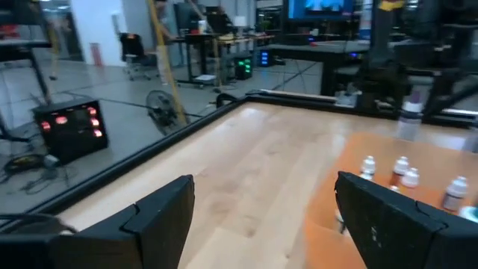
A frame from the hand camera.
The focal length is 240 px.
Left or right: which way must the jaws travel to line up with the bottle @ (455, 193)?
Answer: right
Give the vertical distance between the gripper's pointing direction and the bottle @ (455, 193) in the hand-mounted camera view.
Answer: down by 12.0 centimetres
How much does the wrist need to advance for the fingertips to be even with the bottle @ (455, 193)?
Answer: 17.2 centimetres
